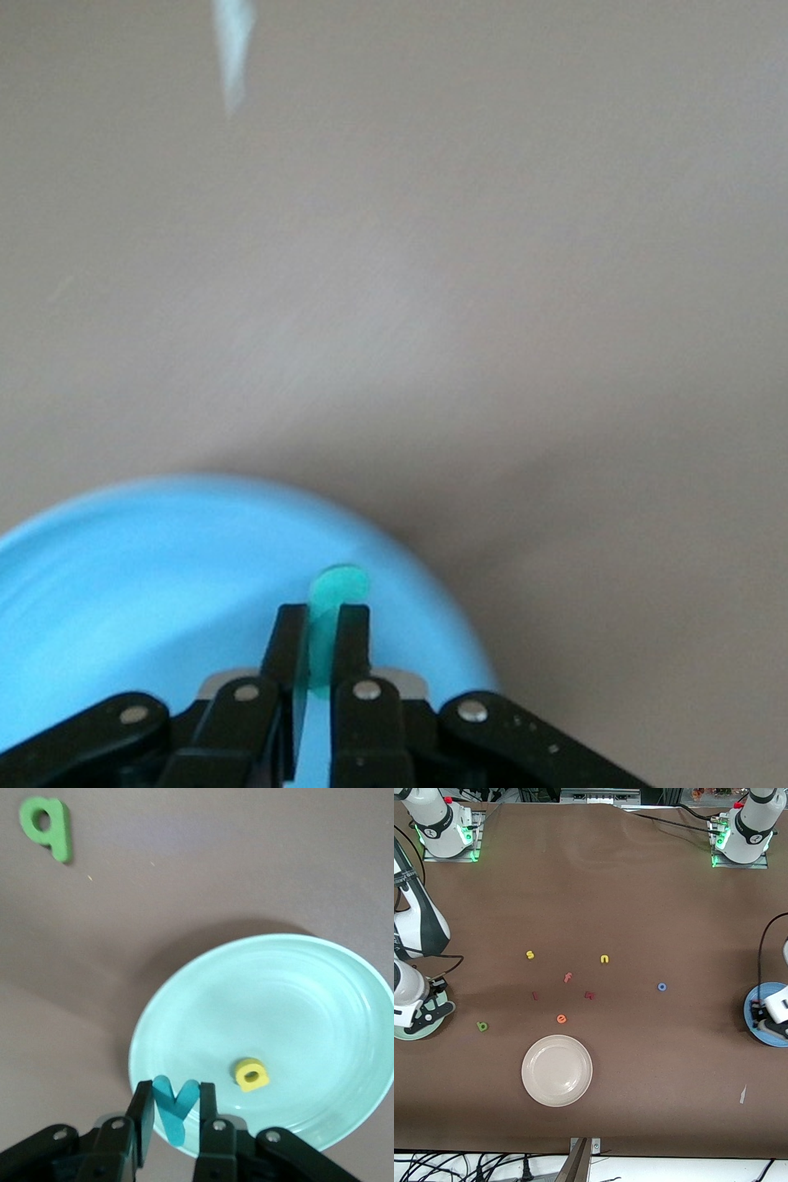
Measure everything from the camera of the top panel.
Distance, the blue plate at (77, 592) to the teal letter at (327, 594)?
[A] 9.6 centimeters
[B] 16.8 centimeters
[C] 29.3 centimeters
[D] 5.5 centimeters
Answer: [A] 9.6 centimeters
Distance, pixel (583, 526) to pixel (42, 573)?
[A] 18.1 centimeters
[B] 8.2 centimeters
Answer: [A] 18.1 centimeters
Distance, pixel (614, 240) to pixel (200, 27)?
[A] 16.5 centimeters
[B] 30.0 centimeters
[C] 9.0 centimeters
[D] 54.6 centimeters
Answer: [A] 16.5 centimeters
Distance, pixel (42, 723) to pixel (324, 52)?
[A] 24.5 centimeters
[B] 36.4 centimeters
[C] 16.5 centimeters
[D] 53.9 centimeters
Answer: [A] 24.5 centimeters
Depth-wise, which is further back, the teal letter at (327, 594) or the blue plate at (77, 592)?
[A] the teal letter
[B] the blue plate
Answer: [B] the blue plate
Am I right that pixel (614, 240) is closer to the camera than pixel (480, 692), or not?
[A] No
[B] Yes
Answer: [A] No
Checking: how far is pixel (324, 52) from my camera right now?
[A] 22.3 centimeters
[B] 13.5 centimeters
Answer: [A] 22.3 centimeters
